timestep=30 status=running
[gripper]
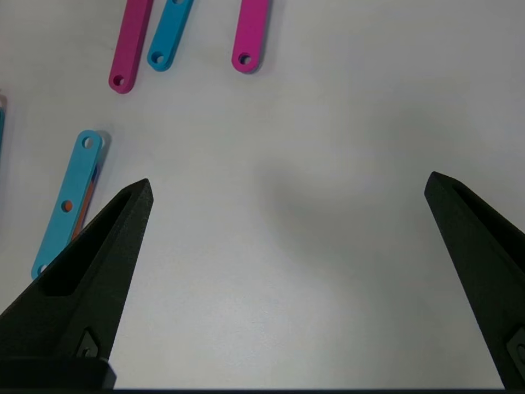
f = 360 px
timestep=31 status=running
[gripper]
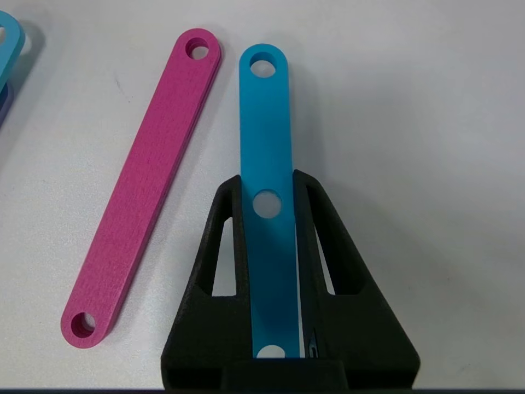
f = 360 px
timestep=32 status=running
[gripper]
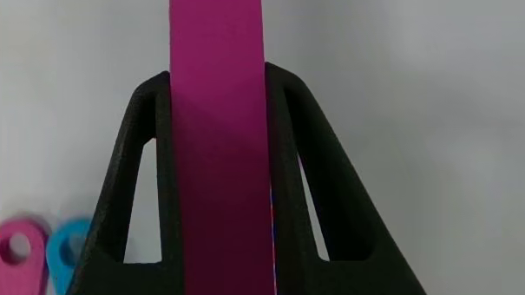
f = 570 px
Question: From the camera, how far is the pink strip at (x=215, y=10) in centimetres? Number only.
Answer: 12.2

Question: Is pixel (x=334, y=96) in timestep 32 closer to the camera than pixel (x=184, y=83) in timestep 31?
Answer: no

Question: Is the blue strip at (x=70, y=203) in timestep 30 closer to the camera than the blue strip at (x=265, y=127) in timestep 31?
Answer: no

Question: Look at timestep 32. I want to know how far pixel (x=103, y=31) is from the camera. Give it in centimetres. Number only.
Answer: 17.2

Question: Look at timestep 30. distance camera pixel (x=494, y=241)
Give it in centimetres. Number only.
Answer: 8.7

